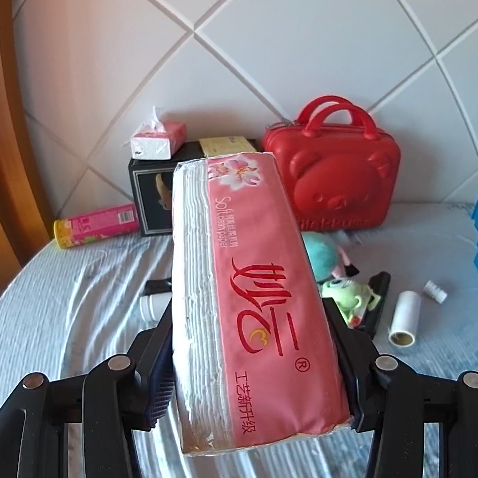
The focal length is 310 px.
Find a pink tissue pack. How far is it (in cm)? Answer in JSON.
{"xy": [255, 356], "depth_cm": 7.6}
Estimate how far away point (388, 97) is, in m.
0.67
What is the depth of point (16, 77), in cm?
49.3
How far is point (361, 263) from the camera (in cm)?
63.1
